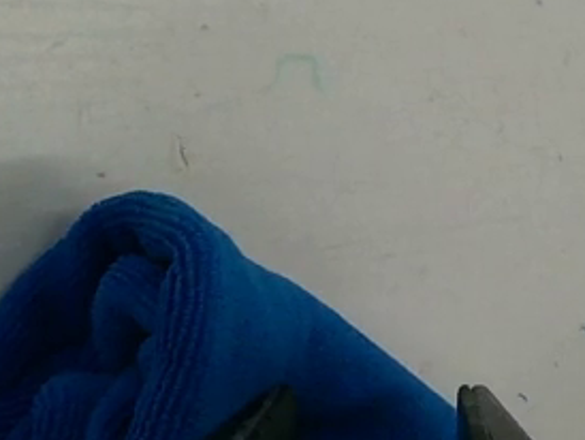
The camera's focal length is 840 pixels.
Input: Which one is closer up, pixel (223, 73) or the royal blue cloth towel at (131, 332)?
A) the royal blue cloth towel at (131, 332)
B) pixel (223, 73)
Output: A
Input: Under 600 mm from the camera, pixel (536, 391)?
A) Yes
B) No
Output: A
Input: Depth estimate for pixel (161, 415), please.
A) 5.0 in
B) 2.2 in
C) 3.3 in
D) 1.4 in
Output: A
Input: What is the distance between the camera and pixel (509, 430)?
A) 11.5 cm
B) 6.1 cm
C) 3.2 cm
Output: A
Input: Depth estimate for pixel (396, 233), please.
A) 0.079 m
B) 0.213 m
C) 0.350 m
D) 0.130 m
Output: B
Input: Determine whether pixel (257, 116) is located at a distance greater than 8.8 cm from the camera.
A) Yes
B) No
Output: A
